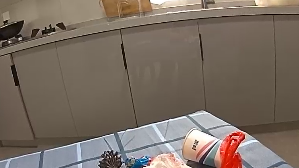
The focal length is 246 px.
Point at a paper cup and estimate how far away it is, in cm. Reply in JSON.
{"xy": [200, 148], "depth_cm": 45.2}
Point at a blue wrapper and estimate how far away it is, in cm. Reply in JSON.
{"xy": [137, 165], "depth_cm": 31.0}
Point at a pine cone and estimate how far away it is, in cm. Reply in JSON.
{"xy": [111, 163], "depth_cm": 47.1}
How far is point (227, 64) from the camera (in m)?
1.308
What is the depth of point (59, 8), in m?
1.840
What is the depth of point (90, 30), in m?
1.318
